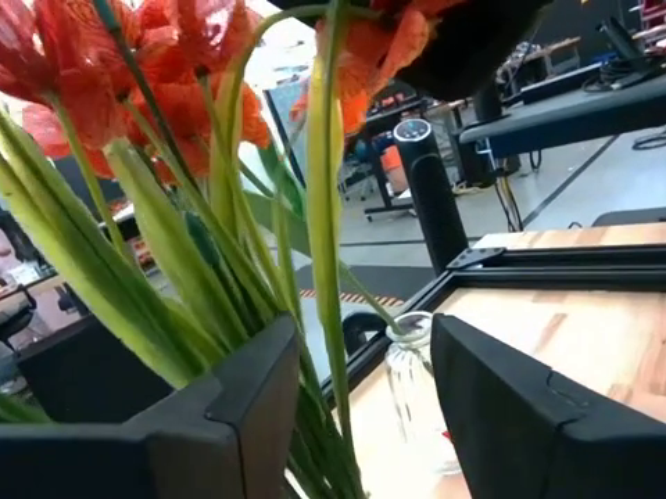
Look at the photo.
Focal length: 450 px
the surface at 204,173 depth (from camera) (mm):
107
distance from camera to the surface at 615,405 (mm):
63
dist the surface at 602,237 to the surface at 107,409 (mm):
2439
